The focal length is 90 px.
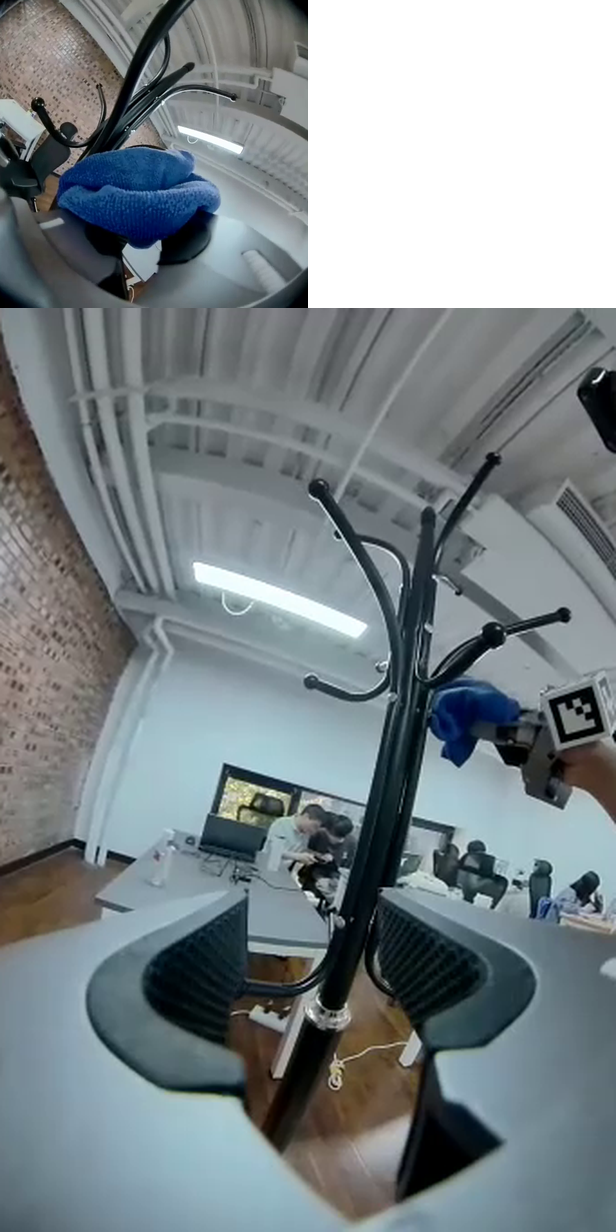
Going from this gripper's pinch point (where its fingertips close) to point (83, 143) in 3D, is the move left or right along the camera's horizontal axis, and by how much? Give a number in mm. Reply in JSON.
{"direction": "left", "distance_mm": 109}

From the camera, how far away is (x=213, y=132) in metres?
1.90

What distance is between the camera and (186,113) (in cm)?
205.1

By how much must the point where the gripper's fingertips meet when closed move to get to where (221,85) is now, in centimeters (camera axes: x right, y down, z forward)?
(102.8, -104.6, 86.4)

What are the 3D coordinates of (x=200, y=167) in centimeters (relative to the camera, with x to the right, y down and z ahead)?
(140.2, 41.2, 257.4)

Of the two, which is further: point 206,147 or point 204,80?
point 206,147

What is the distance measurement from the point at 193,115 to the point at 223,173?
1799mm

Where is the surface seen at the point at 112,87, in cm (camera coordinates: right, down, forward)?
(-76.9, -123.8, 135.8)

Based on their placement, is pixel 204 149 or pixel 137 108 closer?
pixel 137 108

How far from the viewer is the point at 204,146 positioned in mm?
2149

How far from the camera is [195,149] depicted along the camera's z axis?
2193mm

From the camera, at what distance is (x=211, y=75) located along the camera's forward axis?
37.61 inches

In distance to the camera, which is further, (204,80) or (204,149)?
(204,149)

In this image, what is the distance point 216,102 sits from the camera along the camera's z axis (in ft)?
3.16

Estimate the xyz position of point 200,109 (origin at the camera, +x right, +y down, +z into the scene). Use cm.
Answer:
(78.2, -72.8, 133.4)

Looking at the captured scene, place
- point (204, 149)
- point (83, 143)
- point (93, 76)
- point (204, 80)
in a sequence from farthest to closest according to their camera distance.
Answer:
point (204, 149) > point (93, 76) > point (204, 80) > point (83, 143)

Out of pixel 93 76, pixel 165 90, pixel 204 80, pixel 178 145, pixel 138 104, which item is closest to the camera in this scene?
pixel 138 104

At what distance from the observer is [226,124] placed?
147.7 centimetres

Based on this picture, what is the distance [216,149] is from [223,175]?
817mm

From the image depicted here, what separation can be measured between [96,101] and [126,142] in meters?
1.10

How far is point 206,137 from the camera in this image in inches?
54.21

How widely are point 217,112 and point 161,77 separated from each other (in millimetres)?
1403

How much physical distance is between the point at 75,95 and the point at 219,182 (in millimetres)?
3715

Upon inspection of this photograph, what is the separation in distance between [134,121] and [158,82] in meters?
0.10

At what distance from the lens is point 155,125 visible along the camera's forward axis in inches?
96.30

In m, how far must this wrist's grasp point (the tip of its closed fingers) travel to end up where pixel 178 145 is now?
2.48
